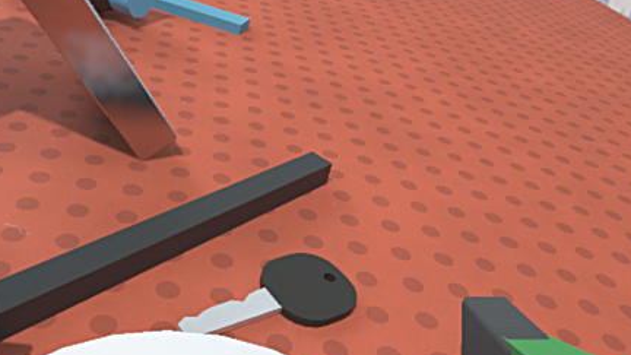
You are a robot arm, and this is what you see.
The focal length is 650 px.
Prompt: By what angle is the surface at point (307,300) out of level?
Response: 0 degrees.

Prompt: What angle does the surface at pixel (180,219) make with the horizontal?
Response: 0 degrees.

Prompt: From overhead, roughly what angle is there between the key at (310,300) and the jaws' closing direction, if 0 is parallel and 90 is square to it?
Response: 35 degrees.

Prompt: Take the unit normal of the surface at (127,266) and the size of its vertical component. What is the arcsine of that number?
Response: 0 degrees.

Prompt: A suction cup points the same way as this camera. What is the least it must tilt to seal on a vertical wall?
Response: 30 degrees.

